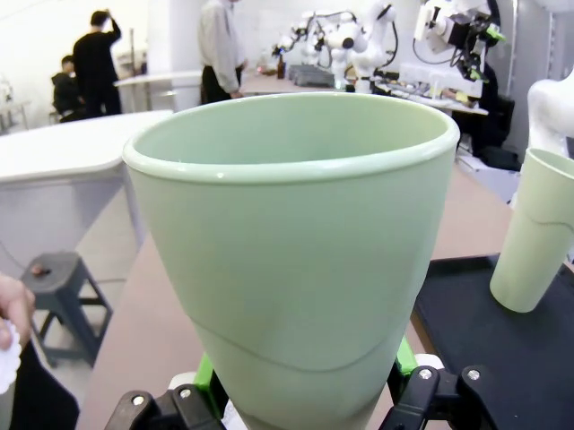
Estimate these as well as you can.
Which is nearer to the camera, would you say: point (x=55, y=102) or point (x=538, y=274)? Point (x=538, y=274).
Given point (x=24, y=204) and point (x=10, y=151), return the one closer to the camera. Point (x=10, y=151).
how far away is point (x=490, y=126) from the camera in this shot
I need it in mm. 2197 millimetres.
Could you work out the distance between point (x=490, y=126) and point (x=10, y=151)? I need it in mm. 2991 millimetres.
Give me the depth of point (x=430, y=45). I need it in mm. 582 millimetres.
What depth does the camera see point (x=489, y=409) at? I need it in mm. 68 millimetres.
